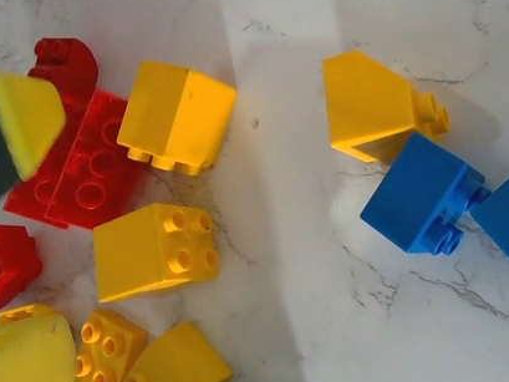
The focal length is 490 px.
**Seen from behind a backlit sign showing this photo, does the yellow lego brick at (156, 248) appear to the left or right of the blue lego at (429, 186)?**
right

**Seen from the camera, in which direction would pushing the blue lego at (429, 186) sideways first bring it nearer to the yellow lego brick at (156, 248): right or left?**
left

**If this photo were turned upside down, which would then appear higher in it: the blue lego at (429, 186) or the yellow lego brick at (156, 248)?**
the yellow lego brick

